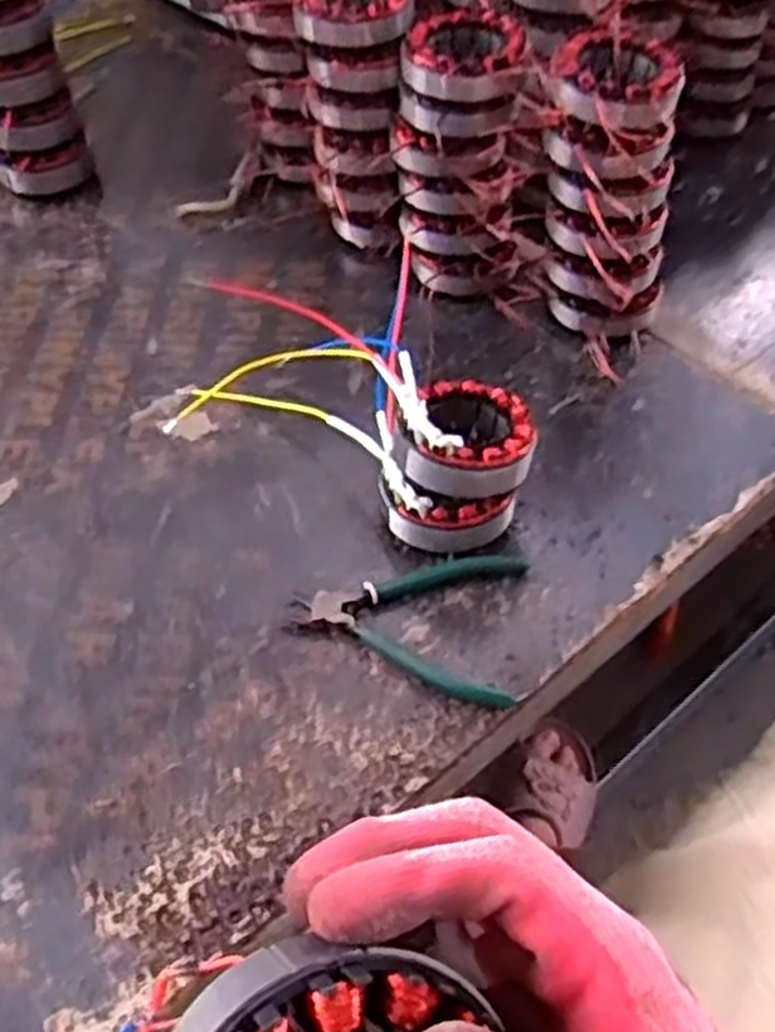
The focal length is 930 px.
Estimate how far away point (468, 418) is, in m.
0.57
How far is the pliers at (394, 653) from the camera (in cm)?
58.1
